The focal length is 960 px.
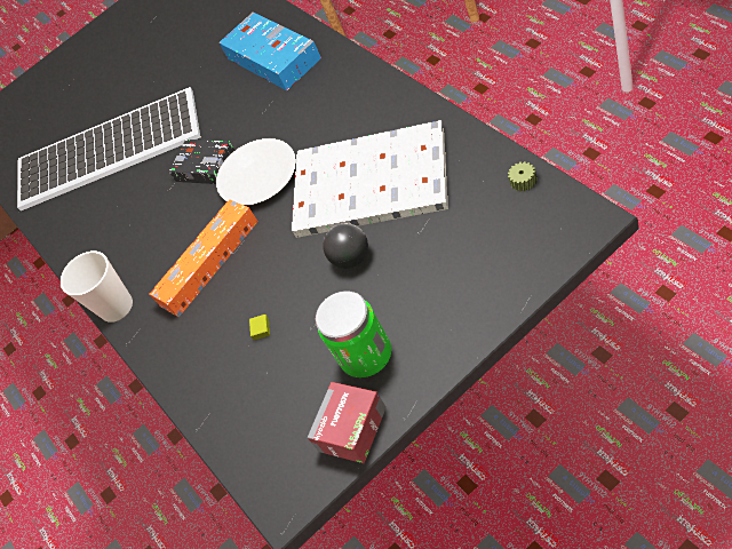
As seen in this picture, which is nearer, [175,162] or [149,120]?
[175,162]

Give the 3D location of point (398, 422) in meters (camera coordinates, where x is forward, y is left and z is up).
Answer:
(1.257, -0.043, -0.194)

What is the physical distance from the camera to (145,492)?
7.173ft

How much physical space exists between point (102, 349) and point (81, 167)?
857mm

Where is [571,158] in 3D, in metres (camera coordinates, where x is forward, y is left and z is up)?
(2.355, -0.505, 0.286)

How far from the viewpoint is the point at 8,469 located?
2.345 metres

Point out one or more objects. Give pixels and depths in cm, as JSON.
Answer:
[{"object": "book", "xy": [371, 180], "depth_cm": 149.0}, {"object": "keyboard", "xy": [106, 149], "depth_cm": 173.3}, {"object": "block", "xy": [260, 327], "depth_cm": 139.8}, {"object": "plate", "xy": [255, 170], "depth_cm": 160.2}]

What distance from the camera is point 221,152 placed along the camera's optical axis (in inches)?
63.65

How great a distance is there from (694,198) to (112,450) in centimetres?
148.1

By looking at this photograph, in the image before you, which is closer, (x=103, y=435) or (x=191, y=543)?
(x=191, y=543)

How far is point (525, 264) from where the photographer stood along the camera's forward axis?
1335 millimetres

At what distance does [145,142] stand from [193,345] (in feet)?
1.518

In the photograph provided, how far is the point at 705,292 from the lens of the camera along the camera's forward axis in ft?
6.694

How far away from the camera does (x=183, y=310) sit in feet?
4.849

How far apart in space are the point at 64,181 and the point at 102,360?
0.839 metres

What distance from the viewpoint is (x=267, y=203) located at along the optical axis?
61.30 inches

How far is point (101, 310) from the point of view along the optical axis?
1.477 metres

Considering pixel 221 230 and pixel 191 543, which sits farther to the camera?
pixel 191 543
